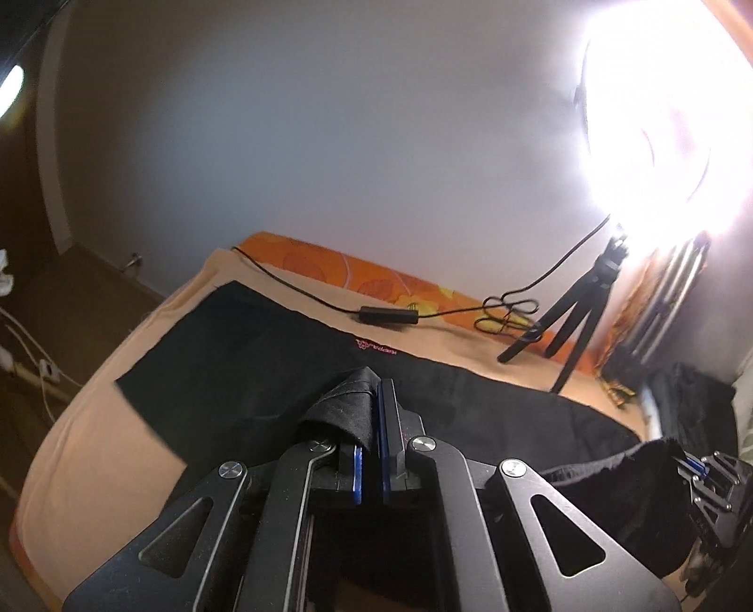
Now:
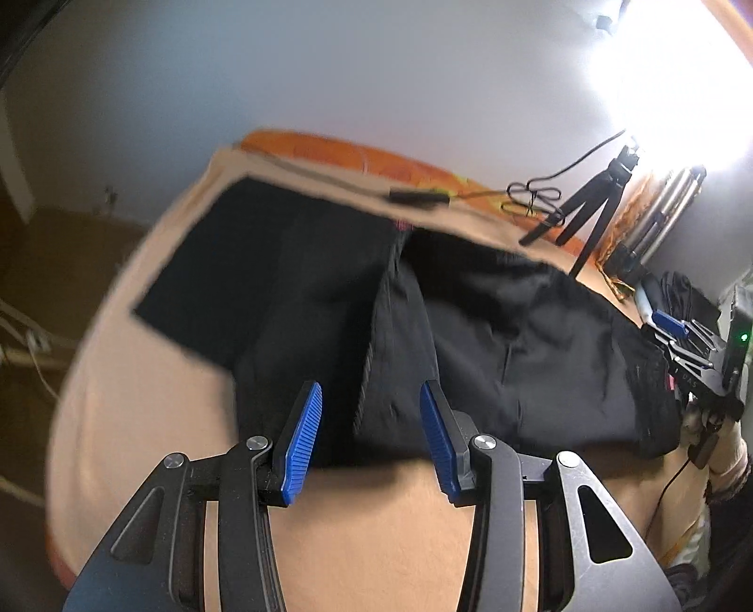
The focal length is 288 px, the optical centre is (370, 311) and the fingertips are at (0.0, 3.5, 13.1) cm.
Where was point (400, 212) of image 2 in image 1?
[366, 330]
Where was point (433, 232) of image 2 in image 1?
[395, 352]
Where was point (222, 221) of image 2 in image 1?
[206, 320]
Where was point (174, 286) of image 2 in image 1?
[153, 373]
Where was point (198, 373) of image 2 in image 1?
[160, 458]
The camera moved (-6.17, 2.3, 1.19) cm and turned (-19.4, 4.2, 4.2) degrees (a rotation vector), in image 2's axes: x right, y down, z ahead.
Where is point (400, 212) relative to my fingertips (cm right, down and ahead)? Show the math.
In image 1: (366, 330)
Lens distortion: small
Without the rotation = (366, 330) rotated by (19.4, -4.2, -4.2) degrees = (342, 231)
Parallax in x = 342 - 400 = -58 px
Pixels from centre = 342 - 370 = -28 px
Depth = (focal length * move right - pixels from centre * move ahead) / parallax = (288 * (-6.17) - (-28) * 1.19) / (-58) = (-1776.96 - (-33.32)) / (-58) = -1743.64 / (-58) = 30.1 cm
Right of the camera ~ 3.4 cm
Down from the camera ~ -10.9 cm
From the fingertips = (right, down, depth) - fingertips = (3.4, -10.9, 30.1) - (0.0, 3.5, 13.1) = (3.4, -14.4, 17.0) cm
Between the fingers? no
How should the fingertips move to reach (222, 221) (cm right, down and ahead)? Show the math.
In image 1: (206, 320)
Lens distortion: too large to triangulate
Estimated depth ~ 24.3 cm
Right of the camera ~ -14.3 cm
Down from the camera ~ -8.8 cm
From the fingertips = (right, down, depth) - fingertips = (-14.3, -8.8, 24.3) - (0.0, 3.5, 13.1) = (-14.3, -12.3, 11.2) cm
Between the fingers? no
